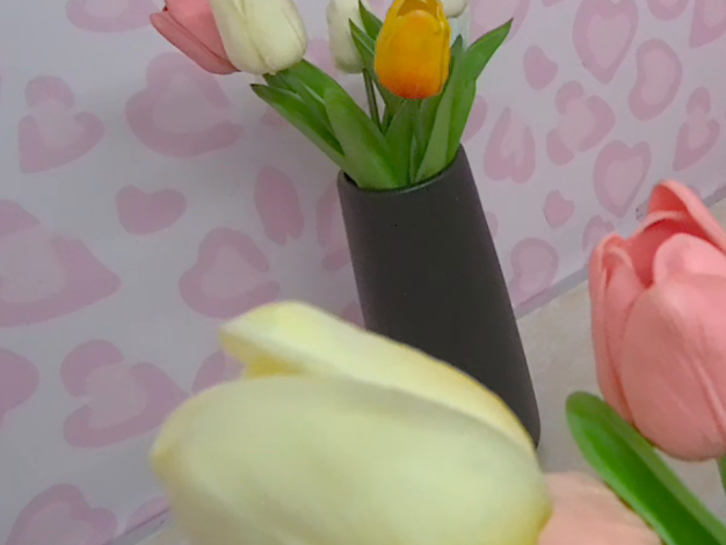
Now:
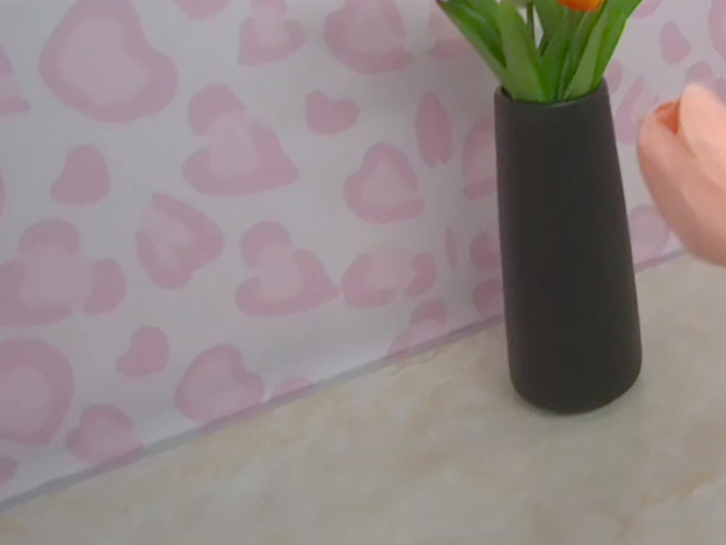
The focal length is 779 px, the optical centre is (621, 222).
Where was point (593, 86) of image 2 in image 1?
[449, 159]
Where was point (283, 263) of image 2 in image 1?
[117, 383]
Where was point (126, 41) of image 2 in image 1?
out of view
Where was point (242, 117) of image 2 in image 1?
[37, 232]
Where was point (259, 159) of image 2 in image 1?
[66, 275]
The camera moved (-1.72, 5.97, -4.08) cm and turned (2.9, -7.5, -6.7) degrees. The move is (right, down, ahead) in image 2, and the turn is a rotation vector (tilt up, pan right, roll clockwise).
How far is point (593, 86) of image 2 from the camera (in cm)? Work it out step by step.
In image 1: (449, 159)
Lens distortion: small, but non-square pixels can throw off triangulation
Depth by eye ≈ 47.3 cm
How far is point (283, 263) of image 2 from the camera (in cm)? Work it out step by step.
In image 1: (117, 383)
Lens distortion: small, but non-square pixels can throw off triangulation
Depth by eye ≈ 57.6 cm
